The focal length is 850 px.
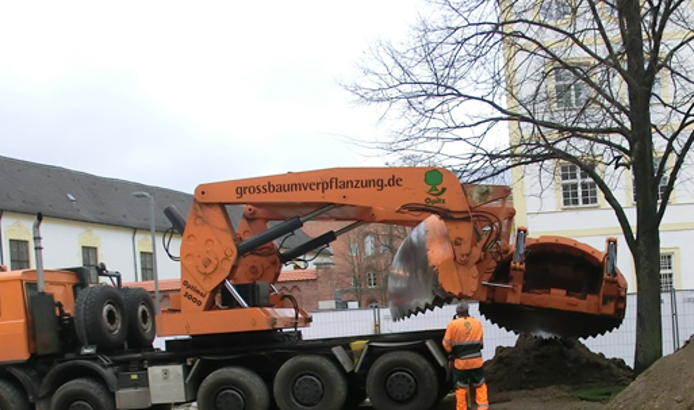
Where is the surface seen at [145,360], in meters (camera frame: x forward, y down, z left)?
(12.95, 2.32, 3.00)

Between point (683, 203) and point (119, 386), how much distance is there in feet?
98.6

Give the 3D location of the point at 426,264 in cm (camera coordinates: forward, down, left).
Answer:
(1188, 83, -112)

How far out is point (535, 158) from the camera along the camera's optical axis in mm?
13633

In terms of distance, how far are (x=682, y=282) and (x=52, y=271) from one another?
30.2 m

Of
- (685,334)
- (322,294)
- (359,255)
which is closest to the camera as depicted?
(685,334)

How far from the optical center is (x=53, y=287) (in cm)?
1347

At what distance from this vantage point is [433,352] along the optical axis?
39.0ft

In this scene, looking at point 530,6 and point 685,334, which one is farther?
point 685,334

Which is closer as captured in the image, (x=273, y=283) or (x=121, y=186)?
(x=273, y=283)

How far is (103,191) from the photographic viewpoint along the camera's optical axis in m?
60.6

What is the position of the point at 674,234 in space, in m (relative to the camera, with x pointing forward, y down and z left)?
(36.71, 1.31, -14.33)

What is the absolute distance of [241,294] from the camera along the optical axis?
12752 millimetres

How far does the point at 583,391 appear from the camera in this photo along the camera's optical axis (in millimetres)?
12886

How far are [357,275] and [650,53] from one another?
45671mm

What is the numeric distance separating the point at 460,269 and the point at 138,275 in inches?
1939

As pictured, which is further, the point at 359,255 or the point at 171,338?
the point at 359,255

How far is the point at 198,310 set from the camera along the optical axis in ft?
41.7

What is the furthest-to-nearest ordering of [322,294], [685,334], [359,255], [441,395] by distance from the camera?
[359,255], [322,294], [685,334], [441,395]

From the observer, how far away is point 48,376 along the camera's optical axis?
12.8 meters

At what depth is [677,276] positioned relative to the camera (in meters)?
36.8

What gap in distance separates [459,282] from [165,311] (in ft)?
14.6

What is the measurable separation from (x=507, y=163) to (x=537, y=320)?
262 centimetres
